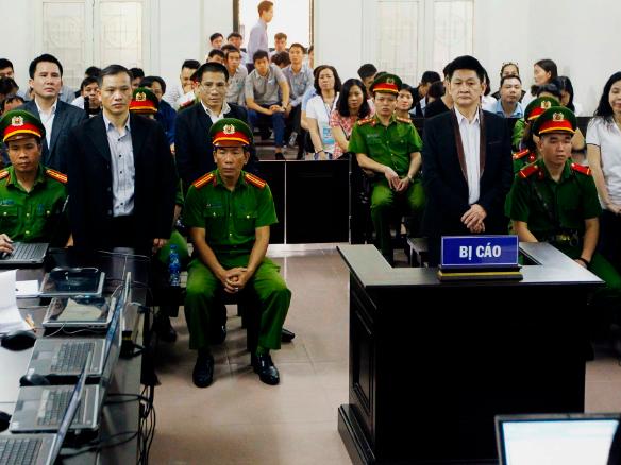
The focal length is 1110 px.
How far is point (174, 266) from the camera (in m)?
5.74
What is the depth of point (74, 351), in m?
3.29
